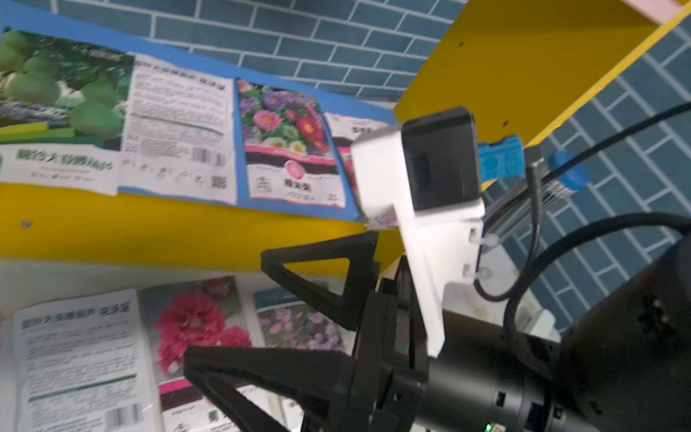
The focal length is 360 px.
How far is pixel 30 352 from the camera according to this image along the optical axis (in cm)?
30.6

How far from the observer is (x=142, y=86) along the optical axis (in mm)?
360

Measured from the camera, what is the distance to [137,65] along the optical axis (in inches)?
14.64

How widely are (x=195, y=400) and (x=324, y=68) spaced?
2.074 feet

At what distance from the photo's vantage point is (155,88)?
368 millimetres

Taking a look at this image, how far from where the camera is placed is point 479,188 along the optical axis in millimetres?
152

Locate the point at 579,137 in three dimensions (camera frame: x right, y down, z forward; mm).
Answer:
(422, -130, 734)

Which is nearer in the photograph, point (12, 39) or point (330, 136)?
point (12, 39)

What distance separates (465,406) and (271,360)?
8.6cm

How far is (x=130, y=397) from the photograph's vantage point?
12.94 inches

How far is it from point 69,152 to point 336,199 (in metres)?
0.26

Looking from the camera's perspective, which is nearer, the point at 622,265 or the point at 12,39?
the point at 12,39

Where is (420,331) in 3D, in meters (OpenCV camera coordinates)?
(0.032, 0.048, 0.162)

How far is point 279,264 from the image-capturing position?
22.1 centimetres

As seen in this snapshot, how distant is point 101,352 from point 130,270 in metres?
0.09

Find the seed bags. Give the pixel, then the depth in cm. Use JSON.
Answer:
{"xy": [48, 115], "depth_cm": 29.1}

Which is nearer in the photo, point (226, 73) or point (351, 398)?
point (351, 398)

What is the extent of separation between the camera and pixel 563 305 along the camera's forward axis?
77.7 centimetres
